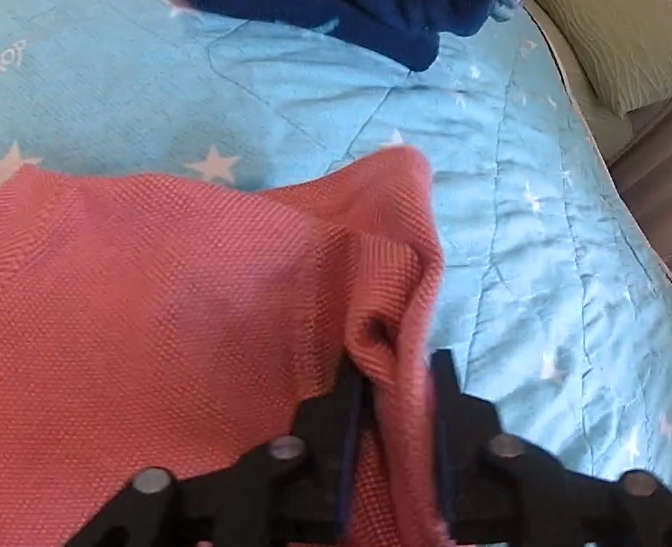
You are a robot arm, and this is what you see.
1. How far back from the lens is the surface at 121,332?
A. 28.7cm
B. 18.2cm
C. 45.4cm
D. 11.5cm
D
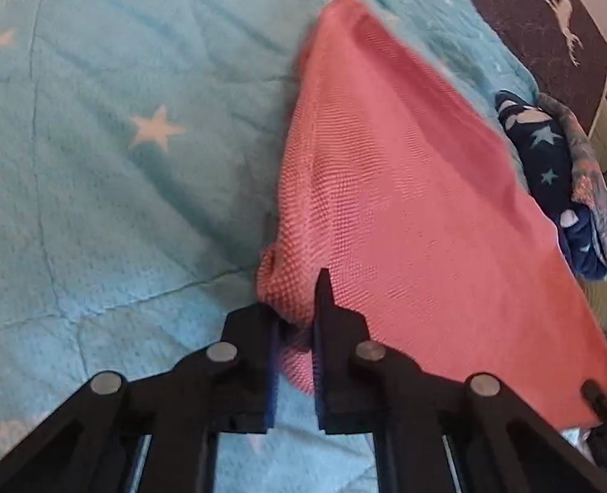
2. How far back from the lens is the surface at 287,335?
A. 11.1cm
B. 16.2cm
A
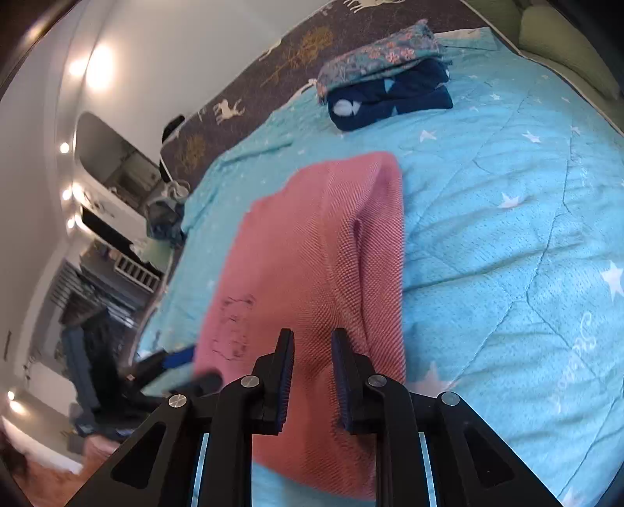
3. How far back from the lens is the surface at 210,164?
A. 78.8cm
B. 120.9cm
B
